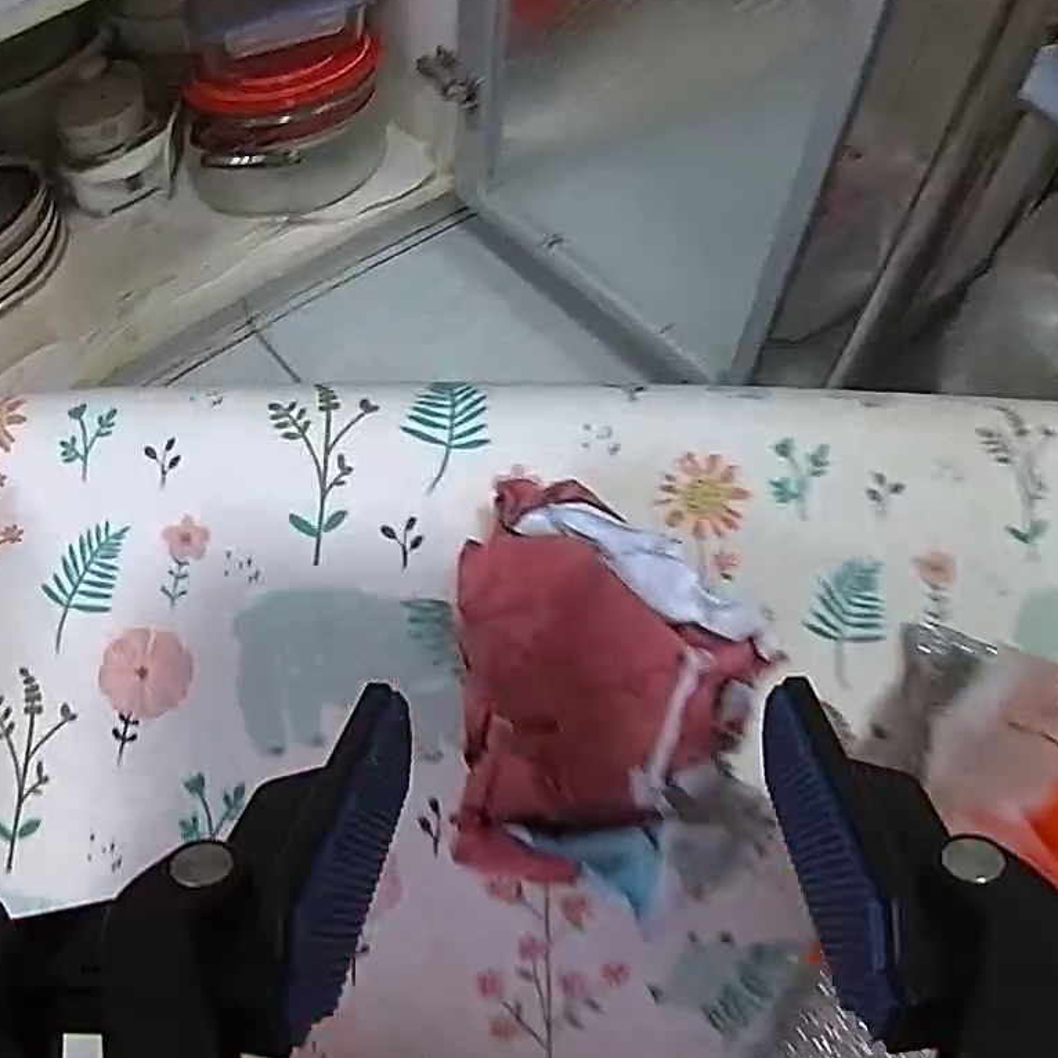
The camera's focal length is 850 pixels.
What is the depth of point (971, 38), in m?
0.383
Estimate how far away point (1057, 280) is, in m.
0.461
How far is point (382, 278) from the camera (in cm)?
85.5
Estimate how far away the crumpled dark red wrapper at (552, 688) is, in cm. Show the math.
Actual span ~ 4.8 cm
Endpoints: (457, 638), (720, 778)
Span in pixels = sqrt((720 - 457)**2 + (778 - 638)**2) = 298 px
Depth = focal length * actual span / span in pixels = 850 * 4.8 / 298 = 13.7 cm
